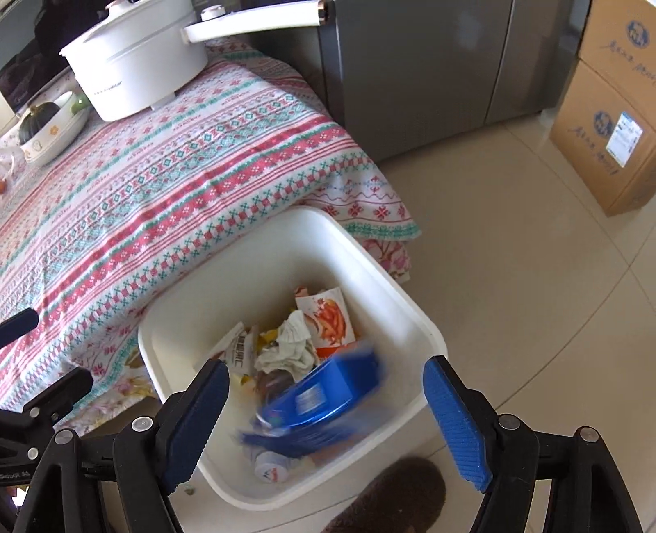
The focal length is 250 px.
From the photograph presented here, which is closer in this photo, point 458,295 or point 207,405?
point 207,405

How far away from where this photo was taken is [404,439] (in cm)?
39.9

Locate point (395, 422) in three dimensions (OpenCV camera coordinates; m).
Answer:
(0.049, 0.109, 0.196)

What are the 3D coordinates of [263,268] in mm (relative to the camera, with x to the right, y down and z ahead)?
(-73, -7, 323)

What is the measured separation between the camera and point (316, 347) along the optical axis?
13.84 inches

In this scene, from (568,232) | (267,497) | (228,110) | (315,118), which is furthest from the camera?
(568,232)

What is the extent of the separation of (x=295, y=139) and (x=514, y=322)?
470mm

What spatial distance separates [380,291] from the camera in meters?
0.257

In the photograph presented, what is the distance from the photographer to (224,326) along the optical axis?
33.9 cm

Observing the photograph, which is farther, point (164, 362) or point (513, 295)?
point (513, 295)

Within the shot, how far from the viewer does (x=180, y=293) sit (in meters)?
0.261

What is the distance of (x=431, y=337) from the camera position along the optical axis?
0.728ft

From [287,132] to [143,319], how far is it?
23.2 centimetres

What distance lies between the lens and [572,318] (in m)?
0.457

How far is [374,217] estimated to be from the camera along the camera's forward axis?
306mm

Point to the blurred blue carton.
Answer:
(328, 393)

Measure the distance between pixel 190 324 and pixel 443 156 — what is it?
640 mm

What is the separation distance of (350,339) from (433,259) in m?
0.250
